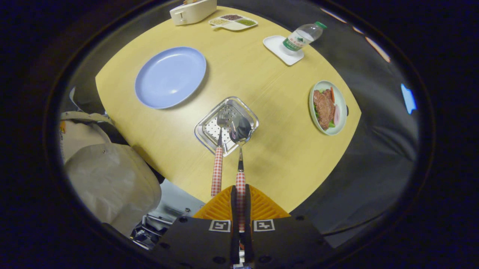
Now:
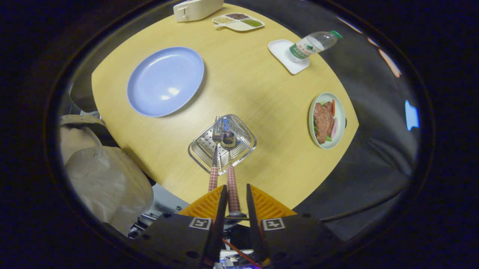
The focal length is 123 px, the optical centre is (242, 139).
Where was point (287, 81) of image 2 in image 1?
[284, 72]
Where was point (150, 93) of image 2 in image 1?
[156, 89]
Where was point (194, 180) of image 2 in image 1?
[202, 171]
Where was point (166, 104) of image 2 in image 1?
[171, 97]
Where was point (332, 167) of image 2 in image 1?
[338, 155]
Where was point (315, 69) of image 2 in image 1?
[310, 60]
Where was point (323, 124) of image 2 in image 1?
[324, 110]
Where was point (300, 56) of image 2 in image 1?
[293, 48]
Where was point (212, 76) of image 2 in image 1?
[213, 71]
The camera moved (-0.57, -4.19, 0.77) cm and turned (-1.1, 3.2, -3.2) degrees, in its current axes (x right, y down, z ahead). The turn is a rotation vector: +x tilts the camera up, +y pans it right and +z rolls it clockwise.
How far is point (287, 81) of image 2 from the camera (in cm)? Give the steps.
In image 1: (284, 72)
Lens distortion: too large to triangulate
Depth by eye ≈ 29.8 cm
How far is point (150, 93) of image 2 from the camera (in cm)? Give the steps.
In image 1: (156, 89)
Lens distortion: too large to triangulate
Depth by eye ≈ 22.9 cm
